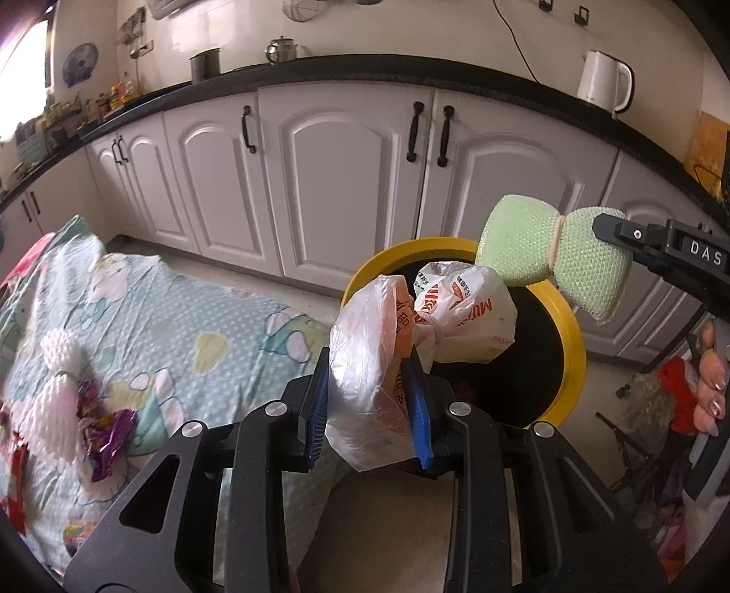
which nearer the knotted white plastic bag at (406, 347) vs the spot at pixel (552, 313)	the knotted white plastic bag at (406, 347)
camera depth of the spot at pixel (174, 460)	5.2 cm
the spot at pixel (153, 220) distance from lens	94.9 cm
depth of the spot at pixel (428, 506)	17.7 cm
lens-to-spot at pixel (164, 140) distance	64.4 cm
camera-to-spot at pixel (183, 254) distance	107.6 cm
